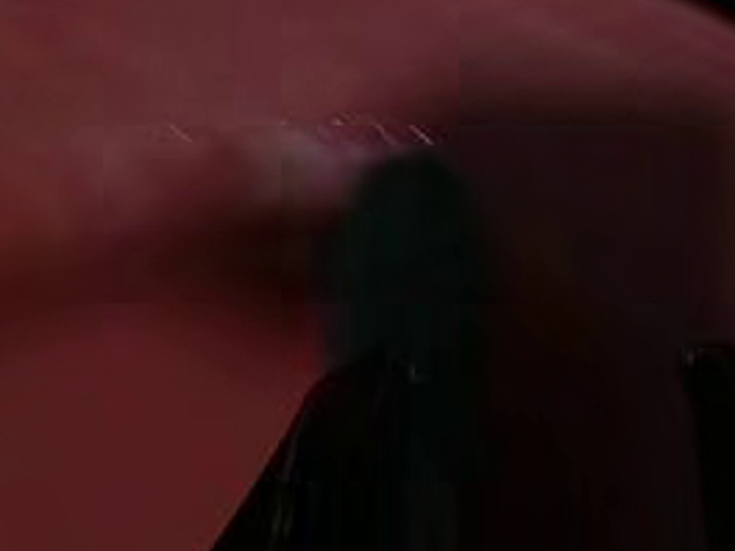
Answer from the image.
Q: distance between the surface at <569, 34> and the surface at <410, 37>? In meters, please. About 0.020 meters.
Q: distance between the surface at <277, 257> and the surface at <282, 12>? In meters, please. About 0.030 meters.
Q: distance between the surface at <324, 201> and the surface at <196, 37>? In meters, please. About 0.025 meters.
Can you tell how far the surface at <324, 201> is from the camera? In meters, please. About 0.142 meters.
